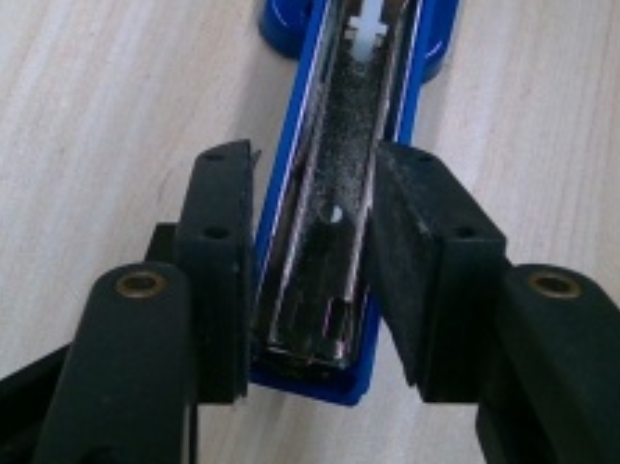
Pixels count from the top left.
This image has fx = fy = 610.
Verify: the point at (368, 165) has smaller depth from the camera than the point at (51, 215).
Yep.
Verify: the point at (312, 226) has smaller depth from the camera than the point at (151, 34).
Yep.
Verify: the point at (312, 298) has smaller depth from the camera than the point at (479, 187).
Yep.
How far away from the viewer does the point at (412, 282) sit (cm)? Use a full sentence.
The camera's distance to the point at (412, 282) comes out to 8.1 centimeters.
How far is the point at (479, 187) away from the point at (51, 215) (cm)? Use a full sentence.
Measured in 3D, the distance from the point at (479, 187) to the point at (51, 215) is 10.5 centimeters.
